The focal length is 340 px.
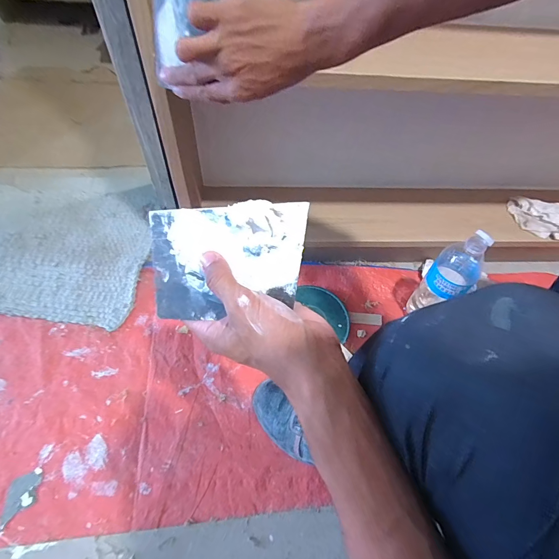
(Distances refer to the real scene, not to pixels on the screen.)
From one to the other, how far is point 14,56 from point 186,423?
149.6cm

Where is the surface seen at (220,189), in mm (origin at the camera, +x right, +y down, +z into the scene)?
(-133, -201, 751)

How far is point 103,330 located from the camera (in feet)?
2.27

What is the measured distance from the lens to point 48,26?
1.39m

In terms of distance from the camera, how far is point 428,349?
192 mm

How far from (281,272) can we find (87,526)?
0.56m

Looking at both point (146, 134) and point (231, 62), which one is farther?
point (146, 134)

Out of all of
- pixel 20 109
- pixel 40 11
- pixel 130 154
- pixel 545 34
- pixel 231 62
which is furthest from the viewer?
pixel 40 11

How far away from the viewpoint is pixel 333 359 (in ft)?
0.79

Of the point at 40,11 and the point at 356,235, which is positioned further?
the point at 40,11

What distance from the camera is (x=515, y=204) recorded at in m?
0.79

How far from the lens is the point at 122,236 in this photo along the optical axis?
0.82 meters

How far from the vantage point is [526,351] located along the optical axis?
0.555ft

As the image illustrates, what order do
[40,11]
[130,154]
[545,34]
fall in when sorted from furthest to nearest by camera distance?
[40,11] → [130,154] → [545,34]

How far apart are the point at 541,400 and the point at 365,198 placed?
0.66m

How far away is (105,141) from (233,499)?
995 mm

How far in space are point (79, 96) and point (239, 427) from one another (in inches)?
46.24

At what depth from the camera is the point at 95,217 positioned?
845 mm

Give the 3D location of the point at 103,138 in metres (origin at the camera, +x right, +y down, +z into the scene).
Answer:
(-0.525, -0.422, 1.006)

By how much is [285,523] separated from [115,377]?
39.6cm

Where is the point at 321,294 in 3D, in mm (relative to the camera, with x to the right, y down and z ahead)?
(94, 32, 748)

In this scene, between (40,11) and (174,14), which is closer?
(174,14)

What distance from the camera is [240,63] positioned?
1.051 feet
